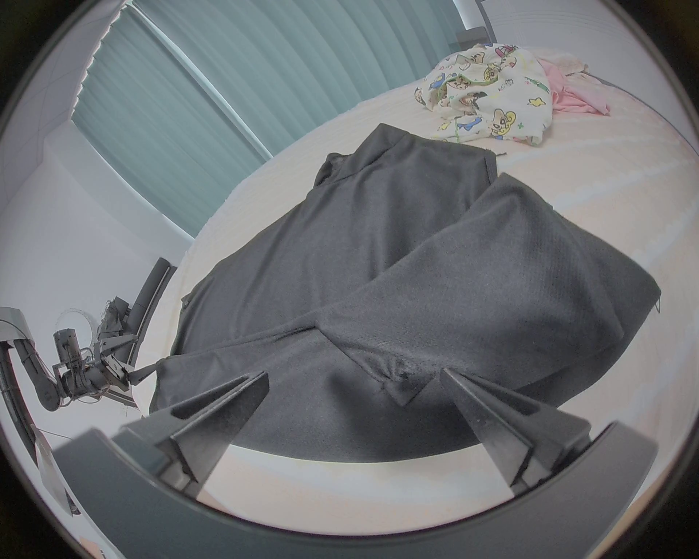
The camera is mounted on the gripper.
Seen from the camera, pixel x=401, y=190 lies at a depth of 7.2 inches.
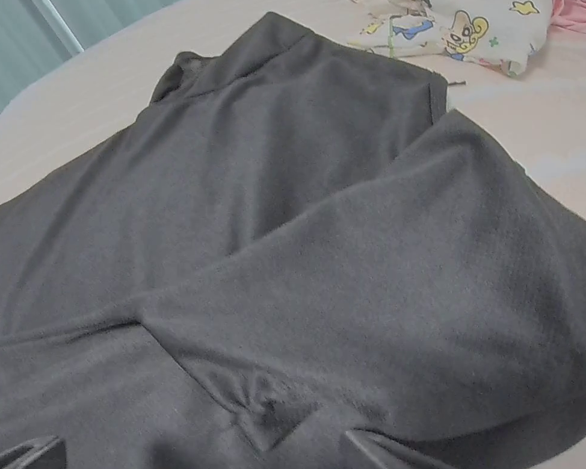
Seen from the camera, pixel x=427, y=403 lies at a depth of 3.8 inches.
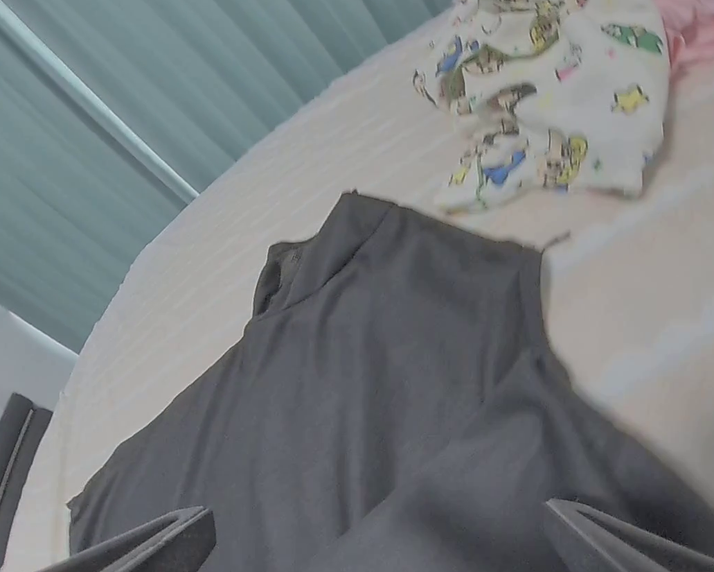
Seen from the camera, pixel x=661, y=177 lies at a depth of 7.0 inches.
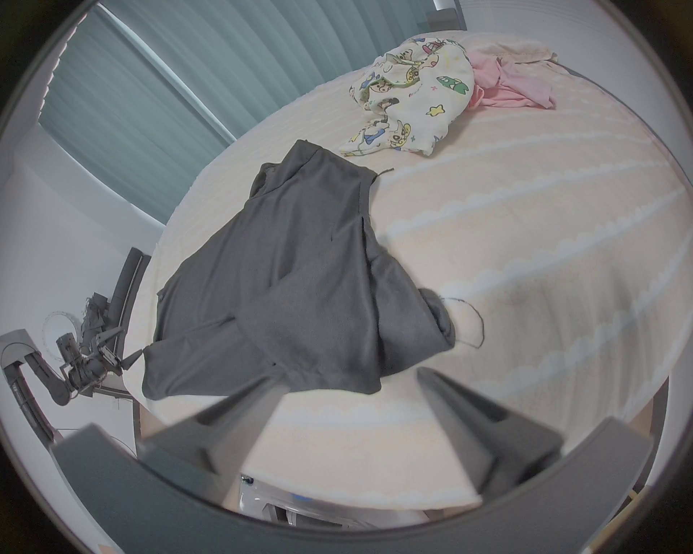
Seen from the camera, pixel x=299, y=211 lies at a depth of 9.5 inches.
